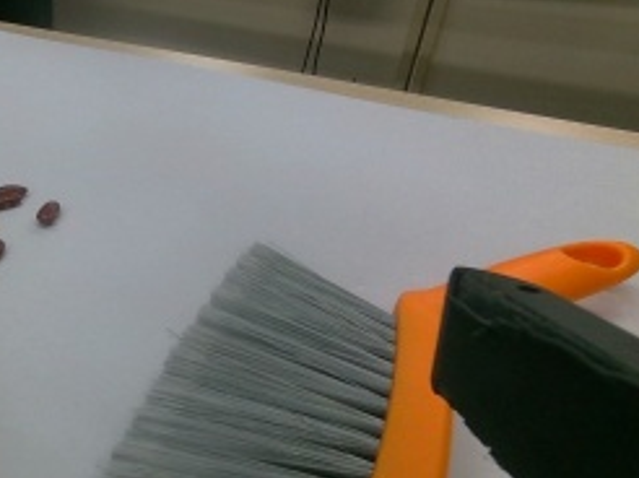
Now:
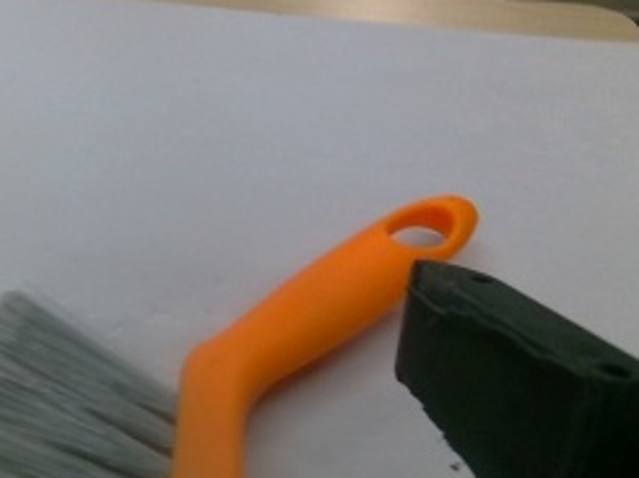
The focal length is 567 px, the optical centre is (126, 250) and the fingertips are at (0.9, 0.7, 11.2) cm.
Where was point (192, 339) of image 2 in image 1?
[401, 287]
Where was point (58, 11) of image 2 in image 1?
[264, 91]
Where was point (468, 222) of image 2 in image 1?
[636, 260]
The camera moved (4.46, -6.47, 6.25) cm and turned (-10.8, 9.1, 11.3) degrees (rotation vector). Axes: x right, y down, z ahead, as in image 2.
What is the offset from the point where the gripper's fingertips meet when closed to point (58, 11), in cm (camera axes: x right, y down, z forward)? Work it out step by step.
In image 1: (264, 91)
Lens distortion: small
Without the rotation = (264, 91) rotated by (10.8, -9.1, -11.3) degrees = (132, -44)
Shift in x = 132 − 58 = 74 px
Pixels from centre = 132 − 126 = 6 px
Depth = (focal length × move right − pixels from centre × move ahead) ÷ shift = (567 × 4.46 − 6 × 6.25) ÷ 74 = (2528.82 − 37.5) ÷ 74 = 2491.32 ÷ 74 = 33.7 cm
Right of the camera ≈ -4.1 cm
Down from the camera ≈ -14.3 cm
Offset = (right, down, depth) − fingertips = (-4.1, -14.3, 33.7) − (0.9, 0.7, 11.2) = (-5.0, -15.0, 22.5) cm
Between the fingers? no
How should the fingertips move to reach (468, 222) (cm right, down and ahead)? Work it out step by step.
In image 1: (636, 260)
Lens distortion: small
Without the rotation = (636, 260) rotated by (10.8, -9.1, -11.3) degrees = (487, 74)
Shift in y = 74 − 222 = -148 px
Pixels from centre = 74 − 250 = -176 px
Depth = (focal length × move down − pixels from centre × move ahead) ÷ shift = (567 × (-6.47) − (-176) × 6.25) ÷ (-148) = (-3668.49 − (-1100)) ÷ (-148) = -2568.49 ÷ (-148) = 17.4 cm
Right of the camera = (x − centre x) × depth ÷ focal length = (468 − 126) × 17.4 ÷ 567 = 10.5 cm
Down from the camera = (y − centre y) × depth ÷ focal length = (222 − 250) × 17.4 ÷ 567 = -0.9 cm
Offset = (right, down, depth) − fingertips = (10.5, -0.9, 17.4) − (0.9, 0.7, 11.2) = (9.6, -1.6, 6.2) cm
Between the fingers? no
